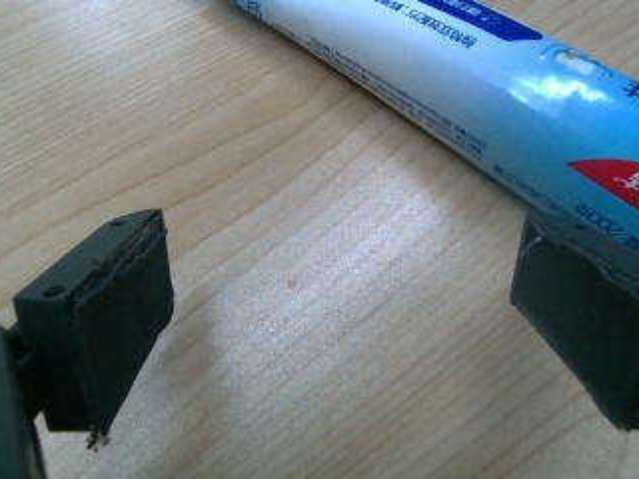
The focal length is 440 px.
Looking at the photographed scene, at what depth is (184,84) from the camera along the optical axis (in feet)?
0.486

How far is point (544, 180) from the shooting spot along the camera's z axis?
111 millimetres

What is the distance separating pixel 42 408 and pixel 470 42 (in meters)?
0.124

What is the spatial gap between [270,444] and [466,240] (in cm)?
7.6

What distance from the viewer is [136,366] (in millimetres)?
82

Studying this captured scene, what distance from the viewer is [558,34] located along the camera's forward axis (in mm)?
161

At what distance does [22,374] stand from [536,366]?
11.0 centimetres

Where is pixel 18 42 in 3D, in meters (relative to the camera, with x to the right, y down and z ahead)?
(-0.109, -0.072, 0.155)

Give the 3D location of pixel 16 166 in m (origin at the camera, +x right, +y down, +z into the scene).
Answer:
(-0.094, -0.023, 0.133)

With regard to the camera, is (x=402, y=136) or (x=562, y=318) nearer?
(x=562, y=318)

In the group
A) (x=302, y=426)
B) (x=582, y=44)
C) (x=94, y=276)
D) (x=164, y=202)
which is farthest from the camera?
(x=582, y=44)

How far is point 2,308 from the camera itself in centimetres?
11.4

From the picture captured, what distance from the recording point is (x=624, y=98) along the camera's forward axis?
10.1 centimetres

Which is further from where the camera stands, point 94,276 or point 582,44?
point 582,44

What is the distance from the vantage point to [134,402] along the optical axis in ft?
0.345

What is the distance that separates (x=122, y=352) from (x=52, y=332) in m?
0.015

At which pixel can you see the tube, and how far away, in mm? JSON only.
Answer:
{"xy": [532, 110], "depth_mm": 108}

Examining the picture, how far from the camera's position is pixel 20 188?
5.11 inches
